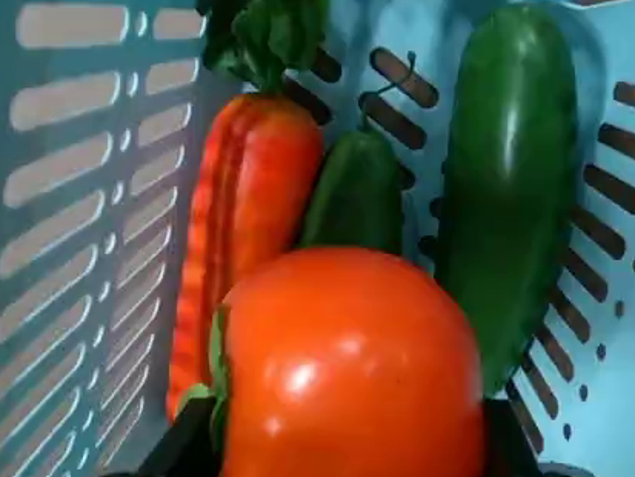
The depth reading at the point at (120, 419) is 25 centimeters.
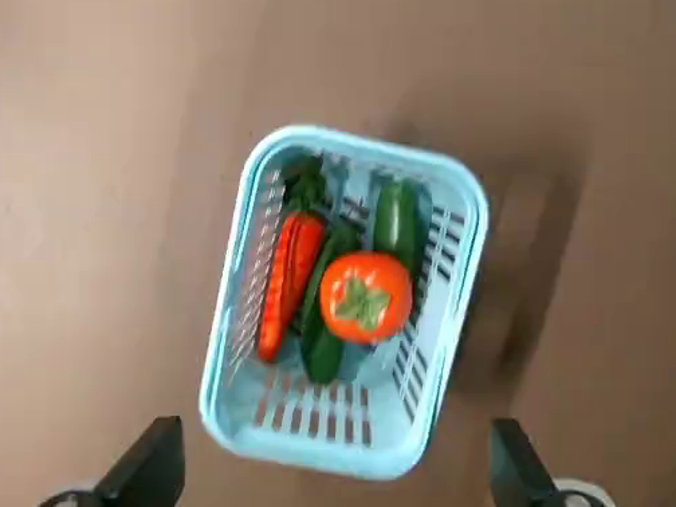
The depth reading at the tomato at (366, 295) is 48 centimeters.
